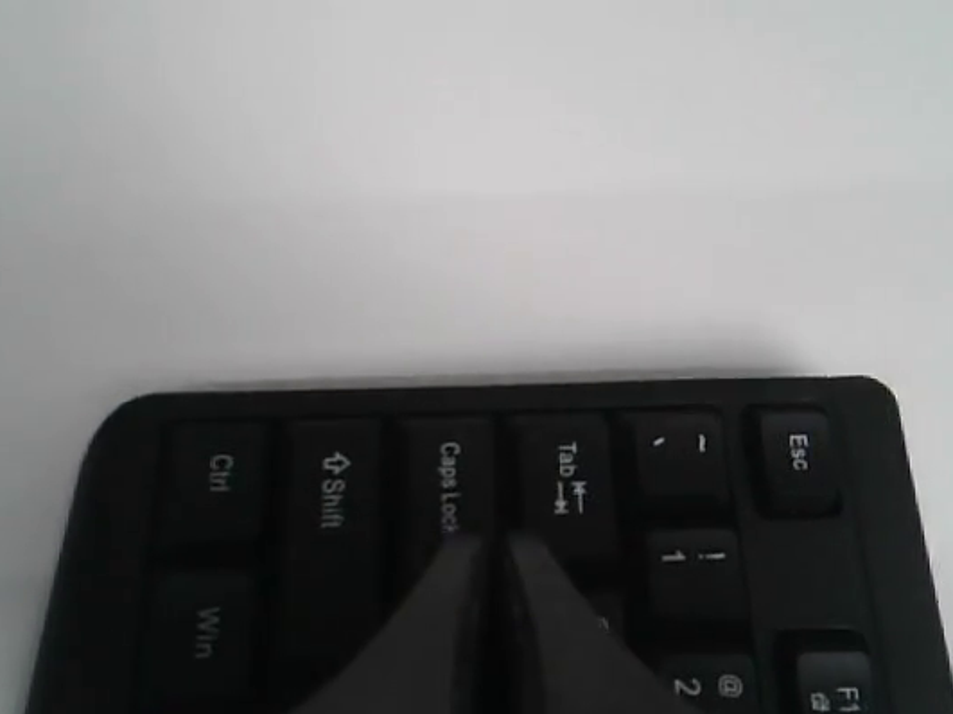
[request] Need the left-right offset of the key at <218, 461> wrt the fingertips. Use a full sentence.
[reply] The side-to-side move that centers the gripper on the key at <218, 461> is 4.4 centimeters to the left.
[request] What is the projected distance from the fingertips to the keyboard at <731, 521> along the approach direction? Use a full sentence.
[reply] Moving straight along its axis, the tool tip reaches the level of the keyboard after 2.5 centimeters.
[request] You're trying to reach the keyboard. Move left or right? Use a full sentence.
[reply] Relative to the gripper, the keyboard is on the right.
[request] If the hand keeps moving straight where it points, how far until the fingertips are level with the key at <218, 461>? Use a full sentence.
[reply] Looking down the gripper's axis, the fingertips are behind the key at <218, 461> by 3.1 centimeters.
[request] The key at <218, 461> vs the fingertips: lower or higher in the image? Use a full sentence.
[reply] In the image, the key at <218, 461> appears higher than the fingertips.
